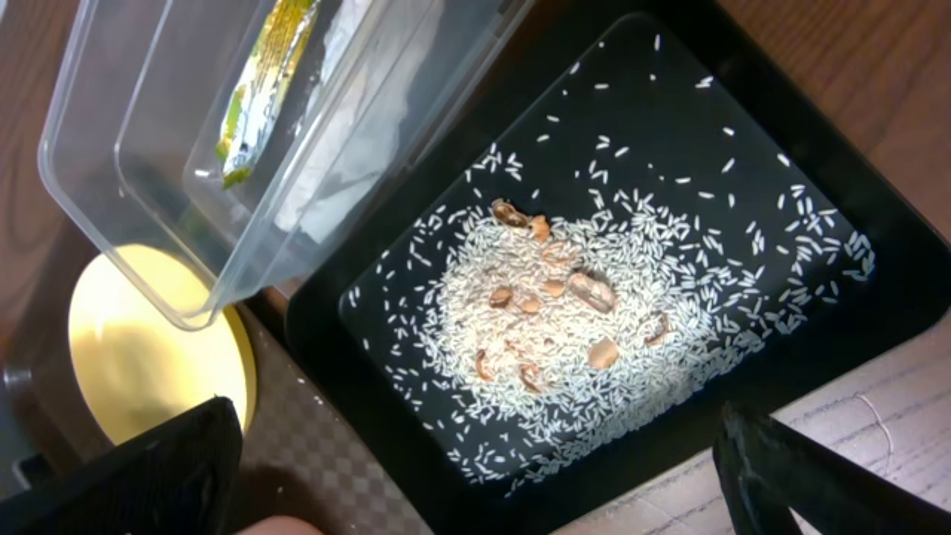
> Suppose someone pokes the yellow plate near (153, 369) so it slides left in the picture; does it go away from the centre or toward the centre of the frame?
away from the centre
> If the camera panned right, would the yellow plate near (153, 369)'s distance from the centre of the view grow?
yes
